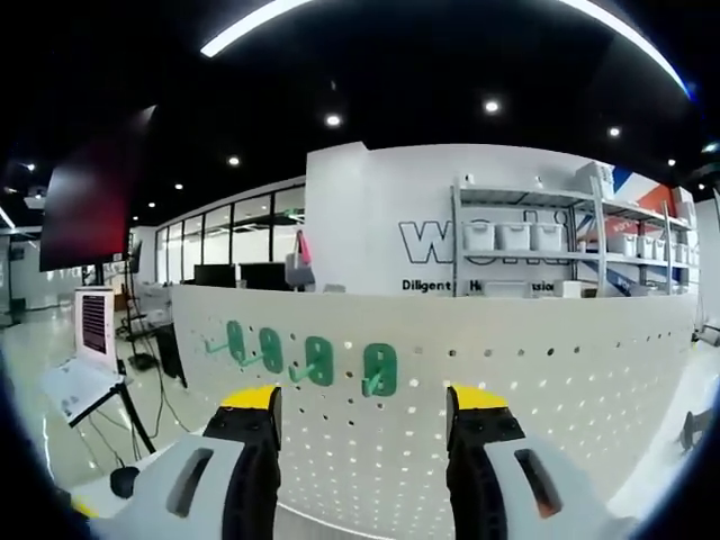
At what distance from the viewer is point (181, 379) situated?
1681 millimetres

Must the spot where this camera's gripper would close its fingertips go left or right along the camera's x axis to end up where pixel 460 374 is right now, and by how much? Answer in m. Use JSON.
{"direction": "right", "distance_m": 0.057}

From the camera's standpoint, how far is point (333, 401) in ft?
0.607

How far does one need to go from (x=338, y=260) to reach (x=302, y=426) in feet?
8.090

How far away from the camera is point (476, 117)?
2074mm

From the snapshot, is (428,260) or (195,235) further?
(195,235)

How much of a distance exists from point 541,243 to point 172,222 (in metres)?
6.891

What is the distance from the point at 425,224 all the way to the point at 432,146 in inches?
37.81

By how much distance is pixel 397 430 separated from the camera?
16.8cm

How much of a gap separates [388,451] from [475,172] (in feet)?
9.061

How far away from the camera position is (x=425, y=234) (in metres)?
2.482

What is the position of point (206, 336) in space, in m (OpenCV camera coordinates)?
(-0.193, 0.072, 0.240)

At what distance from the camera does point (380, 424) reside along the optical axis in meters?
0.172

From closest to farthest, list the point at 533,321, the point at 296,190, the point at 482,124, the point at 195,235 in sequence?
the point at 533,321 → the point at 482,124 → the point at 296,190 → the point at 195,235

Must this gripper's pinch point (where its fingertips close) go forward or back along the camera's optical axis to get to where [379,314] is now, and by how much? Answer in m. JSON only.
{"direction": "forward", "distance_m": 0.039}

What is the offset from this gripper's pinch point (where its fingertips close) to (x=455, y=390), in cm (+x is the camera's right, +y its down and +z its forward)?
(3.2, -0.2, -2.9)

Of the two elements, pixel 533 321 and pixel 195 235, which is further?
pixel 195 235

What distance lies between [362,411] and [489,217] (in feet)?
8.457

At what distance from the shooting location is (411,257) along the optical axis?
2549mm

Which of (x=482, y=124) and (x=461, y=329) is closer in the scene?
(x=461, y=329)

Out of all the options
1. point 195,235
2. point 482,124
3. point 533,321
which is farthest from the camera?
point 195,235

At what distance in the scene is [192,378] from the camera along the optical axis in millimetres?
268

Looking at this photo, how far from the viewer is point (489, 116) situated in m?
1.980

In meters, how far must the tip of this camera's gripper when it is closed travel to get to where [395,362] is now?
0.039

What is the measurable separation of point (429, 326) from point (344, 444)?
143 mm

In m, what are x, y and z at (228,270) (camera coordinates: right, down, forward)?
(-1.649, -0.099, 2.579)

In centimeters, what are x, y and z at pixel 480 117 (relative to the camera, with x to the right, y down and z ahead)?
(136.0, -187.5, 205.0)
